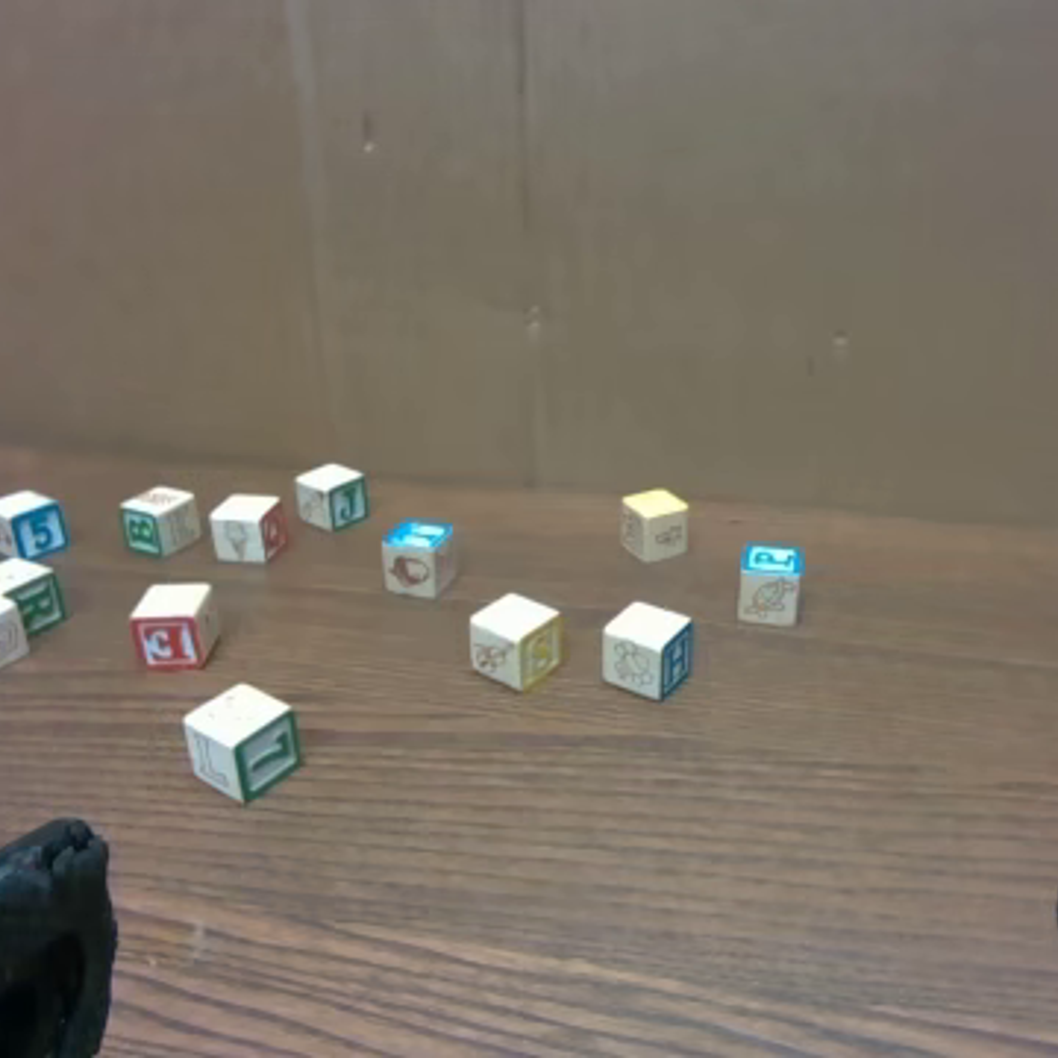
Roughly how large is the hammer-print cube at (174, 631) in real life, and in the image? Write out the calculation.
Real size ≈ 3.9 cm
Opposite edges: (174, 586), (174, 668)
Apparent size = 668 - 586 = 82 px
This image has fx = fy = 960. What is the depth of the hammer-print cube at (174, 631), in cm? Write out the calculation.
Distance = focal length * real size / apparent size = 960 * 3.9 / 82 = 45.7 cm
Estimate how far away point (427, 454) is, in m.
0.668
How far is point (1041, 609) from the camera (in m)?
0.511
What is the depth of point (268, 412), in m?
0.680
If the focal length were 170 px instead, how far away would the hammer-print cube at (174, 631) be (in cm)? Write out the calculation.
Distance = focal length * real size / apparent size = 170 * 3.9 / 82 = 8.1 cm
